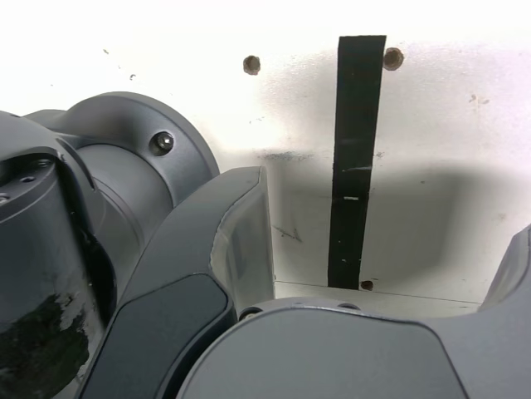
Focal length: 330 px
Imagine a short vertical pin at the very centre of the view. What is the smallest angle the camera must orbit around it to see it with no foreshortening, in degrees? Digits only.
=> 58
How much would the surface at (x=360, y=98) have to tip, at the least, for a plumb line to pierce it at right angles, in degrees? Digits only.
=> 0
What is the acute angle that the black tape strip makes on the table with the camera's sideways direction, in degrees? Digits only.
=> 86
